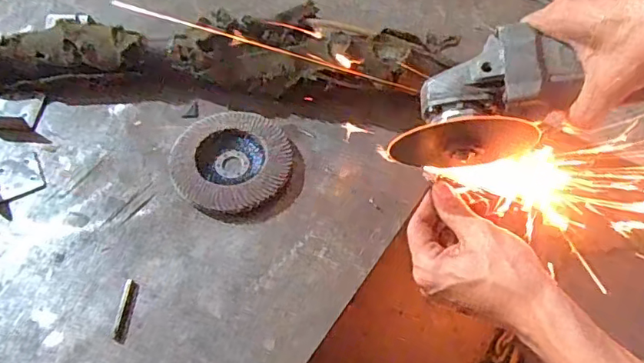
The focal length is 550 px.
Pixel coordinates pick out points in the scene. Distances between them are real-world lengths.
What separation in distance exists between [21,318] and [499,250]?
0.34m

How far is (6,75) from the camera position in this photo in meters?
0.48

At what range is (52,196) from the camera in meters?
0.44

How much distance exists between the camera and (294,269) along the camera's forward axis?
406 millimetres

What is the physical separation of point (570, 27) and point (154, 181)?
1.080ft

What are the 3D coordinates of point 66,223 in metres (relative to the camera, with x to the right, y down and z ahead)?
(-0.199, 0.033, 0.424)

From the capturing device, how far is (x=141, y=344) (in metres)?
0.38

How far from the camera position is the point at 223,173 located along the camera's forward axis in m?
0.45

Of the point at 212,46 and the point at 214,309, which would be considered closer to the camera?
the point at 214,309

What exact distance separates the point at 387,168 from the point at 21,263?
291mm

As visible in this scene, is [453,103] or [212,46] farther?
[212,46]

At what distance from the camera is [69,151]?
0.46 metres

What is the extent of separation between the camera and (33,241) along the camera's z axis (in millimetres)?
416

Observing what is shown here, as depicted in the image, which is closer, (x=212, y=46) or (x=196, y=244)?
(x=196, y=244)

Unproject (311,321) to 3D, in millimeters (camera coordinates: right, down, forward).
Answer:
(-7, 99, 386)

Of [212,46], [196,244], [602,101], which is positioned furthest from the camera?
[212,46]

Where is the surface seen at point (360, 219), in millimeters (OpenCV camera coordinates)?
(30, 30, 429)

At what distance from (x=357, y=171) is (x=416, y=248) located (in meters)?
0.08

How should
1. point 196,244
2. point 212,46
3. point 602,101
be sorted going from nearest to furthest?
1. point 602,101
2. point 196,244
3. point 212,46

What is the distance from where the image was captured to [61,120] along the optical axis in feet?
1.57

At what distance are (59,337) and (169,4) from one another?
13.74 inches

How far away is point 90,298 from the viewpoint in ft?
1.29

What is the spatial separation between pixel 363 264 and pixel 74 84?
0.30 metres
